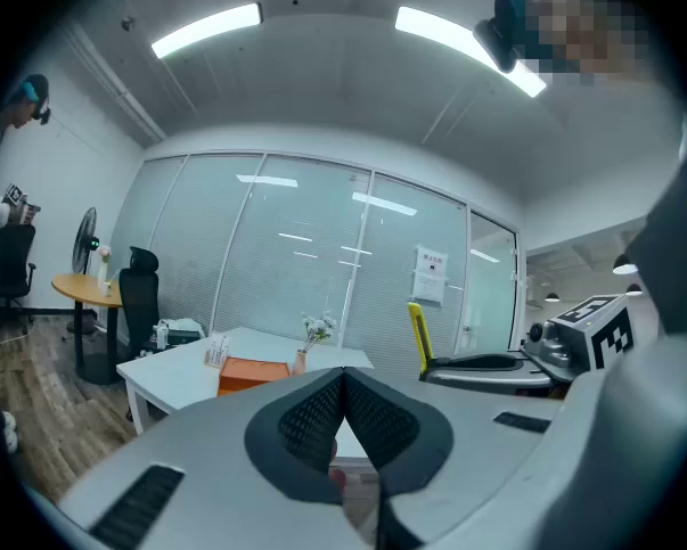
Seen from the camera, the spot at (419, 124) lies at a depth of 1.58 m.
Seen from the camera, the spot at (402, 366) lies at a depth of 1.33 m.
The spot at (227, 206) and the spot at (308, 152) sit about 0.96 m from each other.
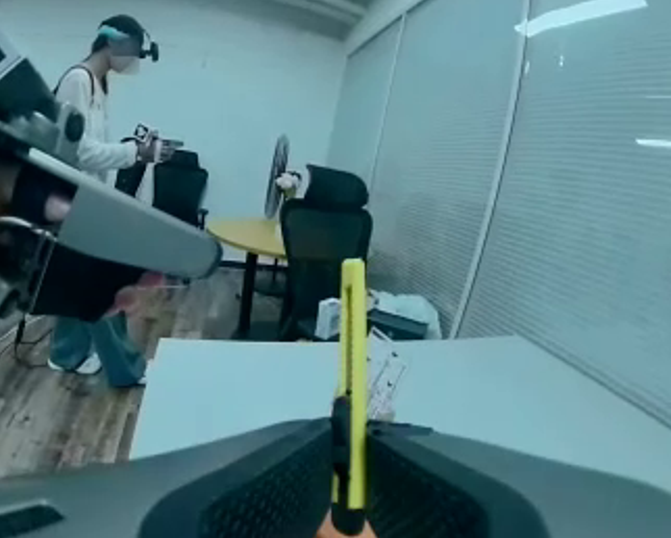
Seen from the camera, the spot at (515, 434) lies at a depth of 0.46 m.
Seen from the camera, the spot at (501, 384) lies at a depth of 0.62 m.
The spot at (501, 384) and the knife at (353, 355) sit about 0.65 m from each other.
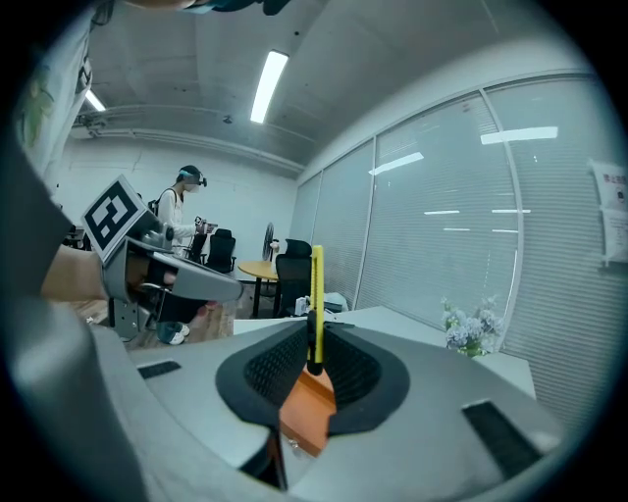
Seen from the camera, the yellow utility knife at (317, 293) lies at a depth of 0.12 m.
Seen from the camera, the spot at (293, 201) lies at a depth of 3.27 m.
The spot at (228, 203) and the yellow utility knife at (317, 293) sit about 3.30 m from each other.
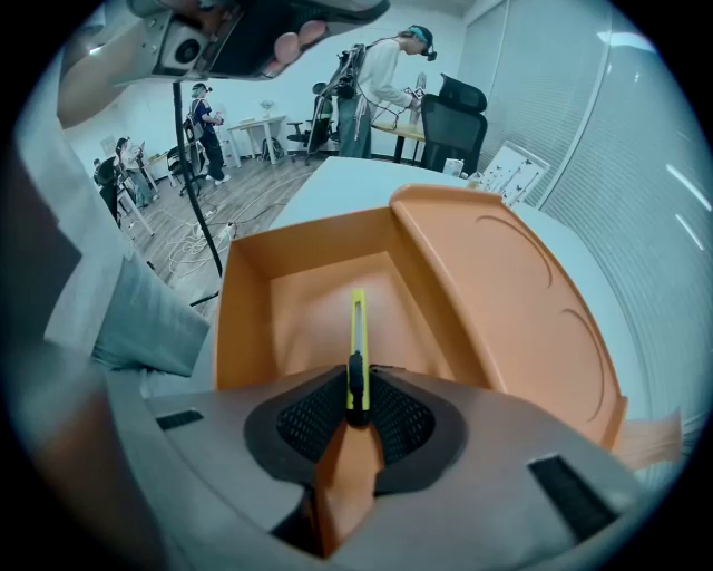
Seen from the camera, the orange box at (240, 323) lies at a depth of 0.09 m.
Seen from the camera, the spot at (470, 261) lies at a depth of 0.10 m.
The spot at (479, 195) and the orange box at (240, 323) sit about 0.23 m from each other.
